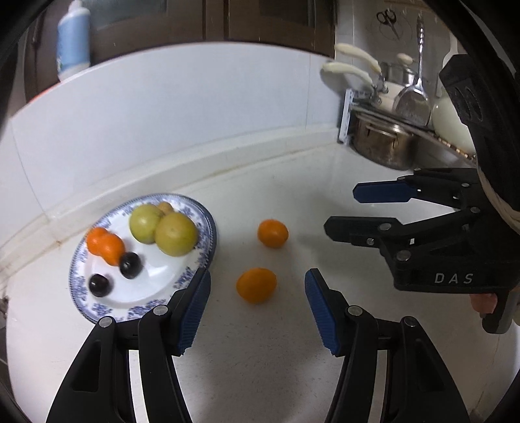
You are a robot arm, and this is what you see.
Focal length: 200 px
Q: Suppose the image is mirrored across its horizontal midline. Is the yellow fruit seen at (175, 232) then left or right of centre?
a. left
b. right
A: a
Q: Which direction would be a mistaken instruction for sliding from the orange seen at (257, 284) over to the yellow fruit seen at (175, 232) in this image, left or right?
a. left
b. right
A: b
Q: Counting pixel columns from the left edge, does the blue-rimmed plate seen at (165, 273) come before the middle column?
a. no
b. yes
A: b
